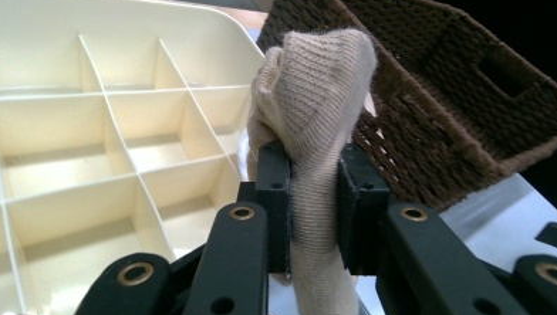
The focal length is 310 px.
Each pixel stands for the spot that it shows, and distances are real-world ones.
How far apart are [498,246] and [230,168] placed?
339mm

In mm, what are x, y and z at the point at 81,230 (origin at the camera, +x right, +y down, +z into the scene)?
(-116, 43, 180)

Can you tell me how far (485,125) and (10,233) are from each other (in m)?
0.620

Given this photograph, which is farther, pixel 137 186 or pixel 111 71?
pixel 111 71

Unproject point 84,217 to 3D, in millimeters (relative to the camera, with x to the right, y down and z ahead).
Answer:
(-109, 34, 172)

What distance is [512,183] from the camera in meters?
0.471

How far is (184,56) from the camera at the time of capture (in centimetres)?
27.5

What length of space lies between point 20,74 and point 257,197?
0.767 ft

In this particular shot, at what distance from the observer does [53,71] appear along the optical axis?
225mm

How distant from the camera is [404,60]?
0.558 metres

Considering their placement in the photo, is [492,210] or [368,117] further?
[492,210]

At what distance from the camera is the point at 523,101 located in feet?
1.575

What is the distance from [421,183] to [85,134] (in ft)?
0.804

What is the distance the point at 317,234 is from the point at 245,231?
0.034m

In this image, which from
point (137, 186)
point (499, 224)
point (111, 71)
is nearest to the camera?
point (137, 186)

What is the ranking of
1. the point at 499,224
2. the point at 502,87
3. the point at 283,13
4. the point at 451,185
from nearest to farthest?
the point at 451,185 → the point at 283,13 → the point at 499,224 → the point at 502,87

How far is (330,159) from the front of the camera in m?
0.094

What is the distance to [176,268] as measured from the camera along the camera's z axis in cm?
6.4

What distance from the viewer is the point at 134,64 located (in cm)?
25.7

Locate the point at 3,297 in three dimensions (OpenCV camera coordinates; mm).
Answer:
(-134, 68, 147)

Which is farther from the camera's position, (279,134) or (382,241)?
(279,134)

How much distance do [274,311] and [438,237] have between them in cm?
16.8

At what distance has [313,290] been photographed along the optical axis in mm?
93
